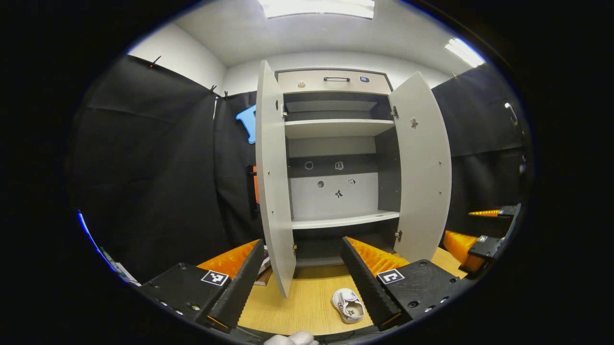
Query: Now determine: the spot at 328,286 or the spot at 225,106, which is farther from the camera? Tell me briefly.
Result: The spot at 225,106.
Query: Roughly how much farther back than the spot at 350,85 is the spot at 324,154? Roughly is fine. Tell me briefly.
Result: The spot at 324,154 is 8in farther back.
Query: Range to the spot at 334,276? Roughly is fine. Tell me briefly.
Result: Maybe 21in.
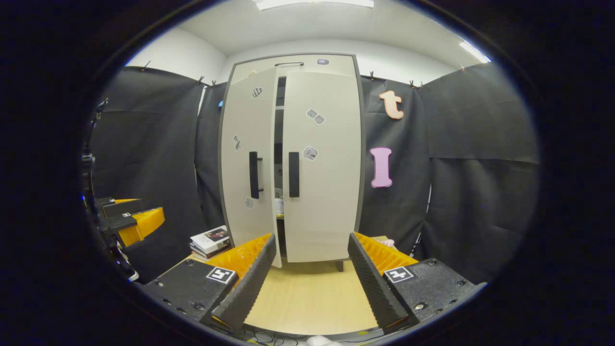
Query: Now determine: the spot at 399,213 or the spot at 360,99, which is farther from the camera? Tell me briefly.
Result: The spot at 399,213.
Query: Range to the spot at 250,94? Roughly is fine. Tell me briefly.
Result: Maybe 16in.
